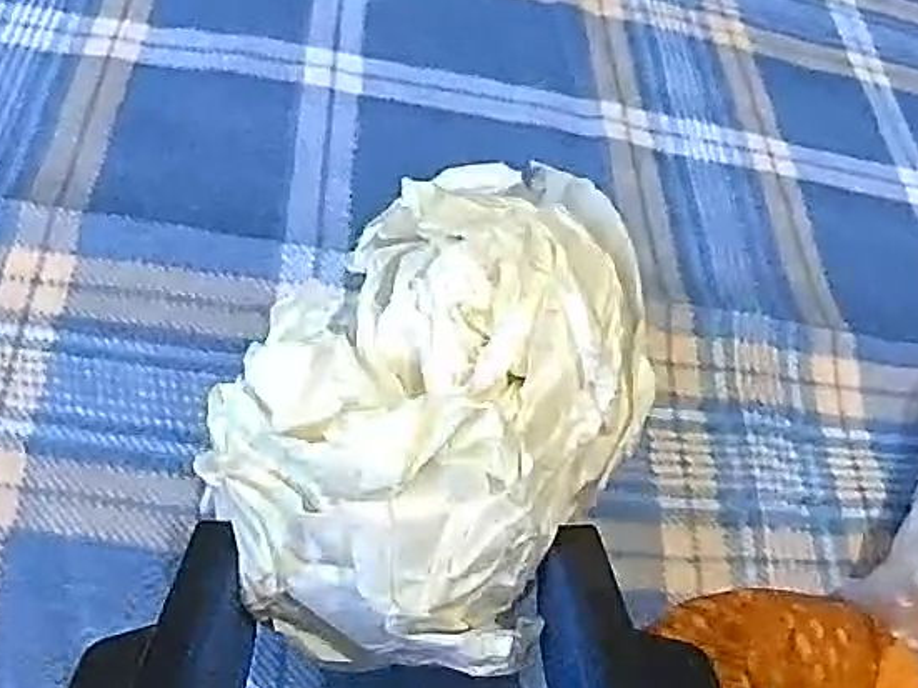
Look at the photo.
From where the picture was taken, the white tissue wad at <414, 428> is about 10.1 cm away.
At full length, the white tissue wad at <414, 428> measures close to 6.4 cm.
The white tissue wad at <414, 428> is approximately 4.0 cm in width.
